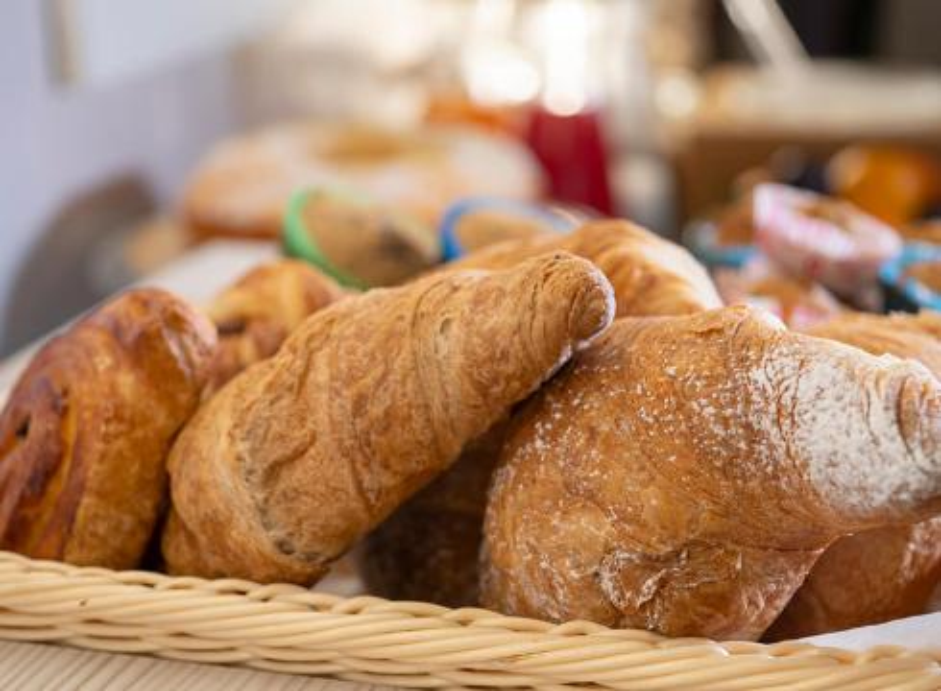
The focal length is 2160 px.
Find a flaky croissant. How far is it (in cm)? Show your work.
Location: (367, 415)
Edges: (164, 549), (590, 265)
Apparent size = sqrt((590 - 164)^2 + (549 - 265)^2) = 512 px
Real size ≈ 13.0 cm
Distance from the camera = focal length * real size / apparent size = 2160 * 13.0 / 512 = 54.8 cm
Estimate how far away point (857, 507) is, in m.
0.49
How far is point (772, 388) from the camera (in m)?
0.50
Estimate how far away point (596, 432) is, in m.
0.53
